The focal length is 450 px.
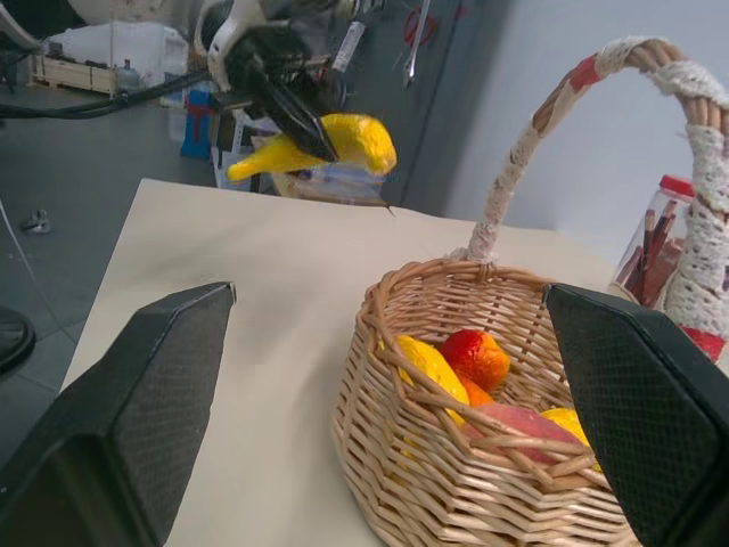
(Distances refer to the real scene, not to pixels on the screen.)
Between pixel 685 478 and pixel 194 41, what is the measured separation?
340mm

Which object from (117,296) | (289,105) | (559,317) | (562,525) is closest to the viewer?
(559,317)

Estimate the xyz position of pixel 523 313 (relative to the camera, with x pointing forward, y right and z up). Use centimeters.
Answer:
(33.3, 12.3, -3.1)

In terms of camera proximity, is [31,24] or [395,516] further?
[31,24]

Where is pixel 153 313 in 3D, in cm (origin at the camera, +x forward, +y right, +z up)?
(7.3, -3.3, -0.7)

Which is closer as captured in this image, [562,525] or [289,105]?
[562,525]

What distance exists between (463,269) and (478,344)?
0.054 meters

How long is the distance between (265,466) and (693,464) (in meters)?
0.233

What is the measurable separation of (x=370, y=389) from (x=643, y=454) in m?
0.150

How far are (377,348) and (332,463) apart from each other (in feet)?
0.314

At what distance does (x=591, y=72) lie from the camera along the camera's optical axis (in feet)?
0.713

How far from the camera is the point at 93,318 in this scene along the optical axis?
0.331 metres

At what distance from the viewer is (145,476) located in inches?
2.39

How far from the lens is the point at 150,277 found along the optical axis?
408 mm

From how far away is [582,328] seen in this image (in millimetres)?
86

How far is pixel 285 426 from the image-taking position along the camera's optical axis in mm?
279

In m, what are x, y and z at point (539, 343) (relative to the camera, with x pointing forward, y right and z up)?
(0.333, 0.135, -0.053)

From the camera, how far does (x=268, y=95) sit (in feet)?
0.876

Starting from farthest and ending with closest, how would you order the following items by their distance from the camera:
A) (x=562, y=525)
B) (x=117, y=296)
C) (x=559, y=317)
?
(x=117, y=296)
(x=562, y=525)
(x=559, y=317)

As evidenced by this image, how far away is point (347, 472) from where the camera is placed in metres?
0.232

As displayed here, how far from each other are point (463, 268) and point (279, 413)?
0.159 metres

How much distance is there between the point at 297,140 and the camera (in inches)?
10.50

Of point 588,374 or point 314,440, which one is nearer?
point 588,374
